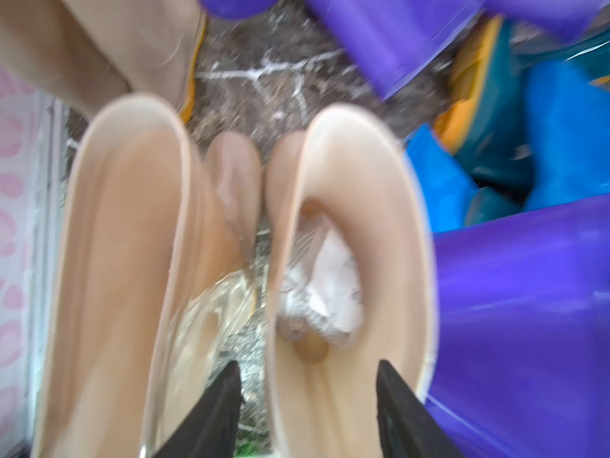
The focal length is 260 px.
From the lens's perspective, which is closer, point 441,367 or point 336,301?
point 336,301

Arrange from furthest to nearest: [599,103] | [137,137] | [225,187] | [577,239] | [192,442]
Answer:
[599,103], [225,187], [577,239], [137,137], [192,442]

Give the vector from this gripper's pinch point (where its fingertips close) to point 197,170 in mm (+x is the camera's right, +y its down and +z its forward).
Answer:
(-47, -74, 13)

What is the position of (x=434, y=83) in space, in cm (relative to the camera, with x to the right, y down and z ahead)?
(21.1, -22.2, 41.2)

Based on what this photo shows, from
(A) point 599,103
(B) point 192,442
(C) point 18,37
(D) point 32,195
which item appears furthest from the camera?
(D) point 32,195

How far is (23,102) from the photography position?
0.373m

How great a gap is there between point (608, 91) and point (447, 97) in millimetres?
198

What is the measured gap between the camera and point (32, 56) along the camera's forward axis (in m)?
0.187

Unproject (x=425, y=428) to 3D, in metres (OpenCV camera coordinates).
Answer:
(0.030, 0.046, 0.063)

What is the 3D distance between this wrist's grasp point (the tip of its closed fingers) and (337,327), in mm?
75

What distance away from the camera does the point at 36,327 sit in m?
0.370

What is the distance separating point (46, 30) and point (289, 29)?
307 mm

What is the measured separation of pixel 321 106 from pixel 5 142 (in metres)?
0.441

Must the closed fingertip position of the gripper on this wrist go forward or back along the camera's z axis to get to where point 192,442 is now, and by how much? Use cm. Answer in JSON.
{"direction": "back", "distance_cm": 3.4}

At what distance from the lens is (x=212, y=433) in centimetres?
6.8

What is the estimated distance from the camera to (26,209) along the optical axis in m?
0.375

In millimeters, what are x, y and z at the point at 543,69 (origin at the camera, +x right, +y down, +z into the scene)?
(331, -207, 351)

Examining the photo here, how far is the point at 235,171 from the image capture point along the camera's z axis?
1.053 feet

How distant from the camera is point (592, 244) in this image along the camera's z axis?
0.439 feet

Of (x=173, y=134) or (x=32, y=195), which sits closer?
(x=173, y=134)

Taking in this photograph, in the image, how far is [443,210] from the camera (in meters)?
0.325

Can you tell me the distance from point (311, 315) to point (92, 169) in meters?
0.133

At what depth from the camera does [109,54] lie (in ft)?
0.724

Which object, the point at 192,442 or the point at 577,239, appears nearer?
the point at 192,442

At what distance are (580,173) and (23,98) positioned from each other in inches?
28.47

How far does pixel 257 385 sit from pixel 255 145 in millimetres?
316

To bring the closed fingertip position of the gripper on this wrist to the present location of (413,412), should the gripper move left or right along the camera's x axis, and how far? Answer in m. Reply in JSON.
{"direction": "right", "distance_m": 0.028}
